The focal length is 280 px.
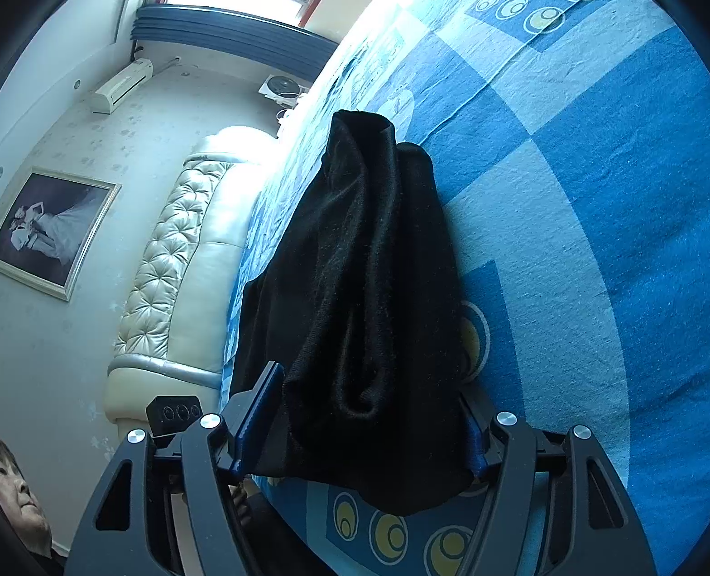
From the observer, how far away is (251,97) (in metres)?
2.11

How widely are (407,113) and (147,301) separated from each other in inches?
50.59

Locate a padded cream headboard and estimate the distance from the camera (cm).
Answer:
(175, 271), 109.6 cm

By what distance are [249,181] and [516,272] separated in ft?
5.22

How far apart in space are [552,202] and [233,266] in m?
1.27

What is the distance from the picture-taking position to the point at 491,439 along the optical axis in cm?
6.4

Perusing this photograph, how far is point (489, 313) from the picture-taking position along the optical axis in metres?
0.10

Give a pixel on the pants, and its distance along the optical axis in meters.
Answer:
[369, 244], 0.087 meters

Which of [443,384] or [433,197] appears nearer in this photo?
[443,384]

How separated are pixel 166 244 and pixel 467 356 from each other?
1449 millimetres

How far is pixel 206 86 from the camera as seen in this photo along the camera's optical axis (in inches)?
75.63

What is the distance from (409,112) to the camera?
18.9cm

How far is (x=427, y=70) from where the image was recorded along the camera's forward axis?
0.18 meters

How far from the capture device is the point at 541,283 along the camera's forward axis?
8.0 cm

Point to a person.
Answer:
(16, 503)

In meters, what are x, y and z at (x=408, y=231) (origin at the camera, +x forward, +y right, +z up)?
(0.096, 0.019, 0.020)

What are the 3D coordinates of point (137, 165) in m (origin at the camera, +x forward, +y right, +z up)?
(1.372, -1.543, 0.880)

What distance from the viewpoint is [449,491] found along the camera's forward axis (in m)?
0.07

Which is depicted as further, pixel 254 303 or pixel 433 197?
pixel 254 303

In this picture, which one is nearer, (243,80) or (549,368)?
(549,368)
